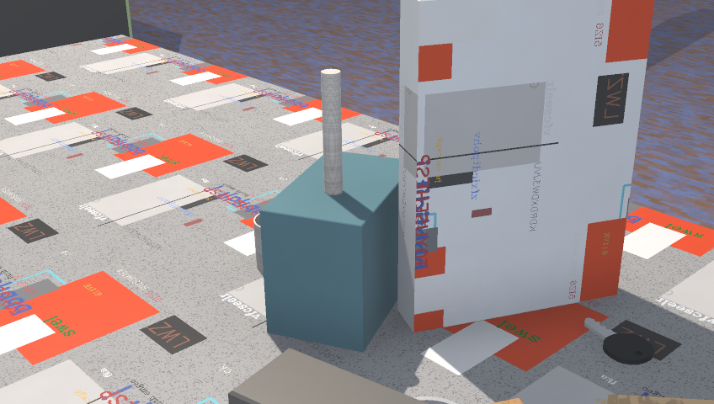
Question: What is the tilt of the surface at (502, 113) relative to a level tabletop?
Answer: Approx. 90 deg

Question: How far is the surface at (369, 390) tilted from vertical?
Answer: Approx. 90 deg

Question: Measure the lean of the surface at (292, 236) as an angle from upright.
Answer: Approx. 0 deg

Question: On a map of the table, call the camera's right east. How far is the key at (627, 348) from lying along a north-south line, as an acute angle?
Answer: Approx. 27 deg

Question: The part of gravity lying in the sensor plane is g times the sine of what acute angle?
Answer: Approx. 66 deg

